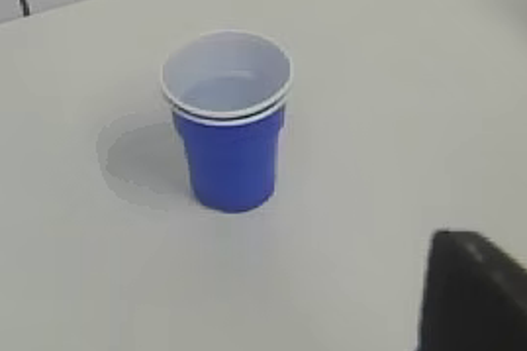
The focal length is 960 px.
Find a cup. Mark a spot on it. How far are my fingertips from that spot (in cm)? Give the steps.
Where the fingertips would meet: at (186, 301), depth ~ 12.0 cm
Cup: at (228, 81), depth ~ 55.3 cm
Ahead = object depth - fingertip depth = 55.3 - 12.0 = 43.3 cm
Right of the fingertips ~ 3.2 cm
Down from the fingertips ~ -1.2 cm
Straight-line distance = sqrt(ahead**2 + right**2 + down**2) = sqrt(43.3**2 + 3.2**2 + (-1.2)**2) = 43.4 cm
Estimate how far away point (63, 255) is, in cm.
54.3
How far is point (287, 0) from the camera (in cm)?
71.3
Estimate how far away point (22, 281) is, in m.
0.531
